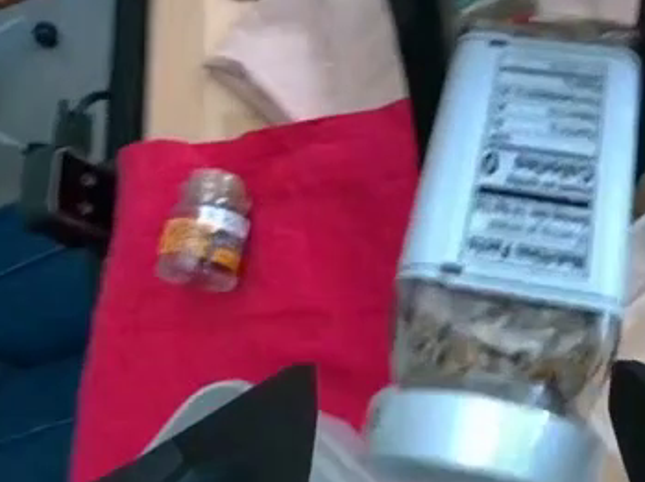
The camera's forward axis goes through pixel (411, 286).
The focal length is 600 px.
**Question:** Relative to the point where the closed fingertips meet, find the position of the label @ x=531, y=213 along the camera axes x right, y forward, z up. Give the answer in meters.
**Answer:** 0.012, 0.003, 0.031

